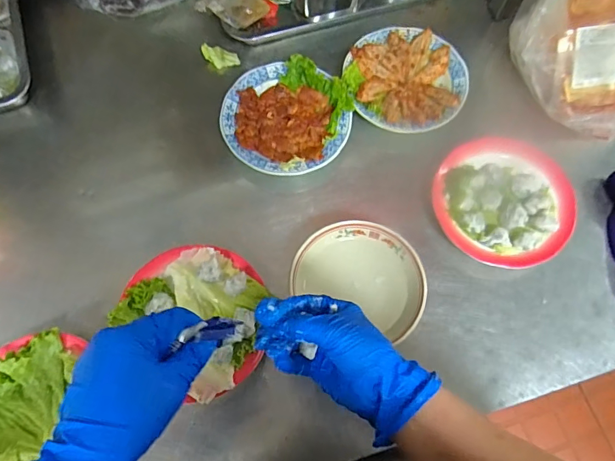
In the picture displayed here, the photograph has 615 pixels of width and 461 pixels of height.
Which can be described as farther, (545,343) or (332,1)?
(332,1)

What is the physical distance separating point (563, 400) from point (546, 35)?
1.00 m

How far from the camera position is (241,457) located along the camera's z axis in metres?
0.47

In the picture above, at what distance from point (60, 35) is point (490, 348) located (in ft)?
2.37

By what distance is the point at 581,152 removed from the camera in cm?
58.1

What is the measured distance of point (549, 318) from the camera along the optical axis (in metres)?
0.51

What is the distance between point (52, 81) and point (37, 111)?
0.05 m

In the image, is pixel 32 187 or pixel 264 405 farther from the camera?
pixel 32 187

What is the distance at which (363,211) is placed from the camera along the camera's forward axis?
0.57 m

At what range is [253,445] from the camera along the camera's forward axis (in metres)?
0.47

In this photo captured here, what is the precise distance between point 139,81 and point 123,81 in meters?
0.02

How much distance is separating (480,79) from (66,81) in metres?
0.61

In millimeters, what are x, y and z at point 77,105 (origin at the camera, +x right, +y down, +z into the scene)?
(-322, -175, 615)

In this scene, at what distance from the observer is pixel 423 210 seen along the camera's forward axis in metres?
0.57

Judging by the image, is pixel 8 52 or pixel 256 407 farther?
pixel 8 52

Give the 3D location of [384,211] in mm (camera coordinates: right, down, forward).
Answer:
(101, -25, 570)

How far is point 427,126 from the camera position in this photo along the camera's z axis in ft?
1.87

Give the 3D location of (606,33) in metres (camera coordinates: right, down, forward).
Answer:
(0.357, -0.235, 0.523)

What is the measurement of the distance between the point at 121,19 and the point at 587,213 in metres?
0.69

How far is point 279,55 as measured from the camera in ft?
2.07

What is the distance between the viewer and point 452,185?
548 millimetres
